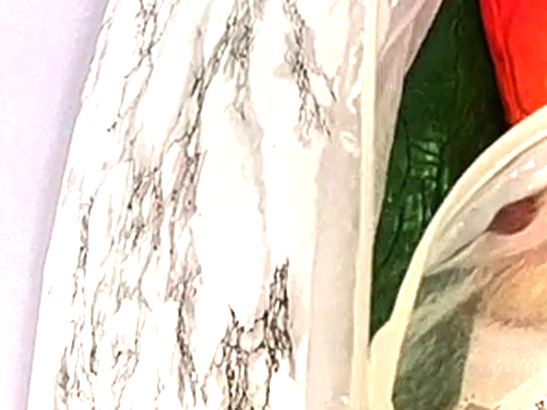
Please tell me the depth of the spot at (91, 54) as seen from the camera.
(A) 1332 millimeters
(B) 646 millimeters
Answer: B
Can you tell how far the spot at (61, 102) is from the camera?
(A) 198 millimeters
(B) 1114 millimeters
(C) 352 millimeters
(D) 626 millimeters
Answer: D
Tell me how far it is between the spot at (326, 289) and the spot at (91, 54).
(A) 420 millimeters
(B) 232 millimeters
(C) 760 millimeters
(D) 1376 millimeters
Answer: A
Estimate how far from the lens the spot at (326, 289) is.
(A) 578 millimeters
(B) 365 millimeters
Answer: B
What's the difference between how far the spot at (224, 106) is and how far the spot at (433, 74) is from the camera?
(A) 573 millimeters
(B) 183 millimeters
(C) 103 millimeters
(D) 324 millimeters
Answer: D
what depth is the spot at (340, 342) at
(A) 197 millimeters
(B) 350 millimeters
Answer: B
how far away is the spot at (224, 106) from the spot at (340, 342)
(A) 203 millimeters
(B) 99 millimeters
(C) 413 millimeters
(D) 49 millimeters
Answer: A
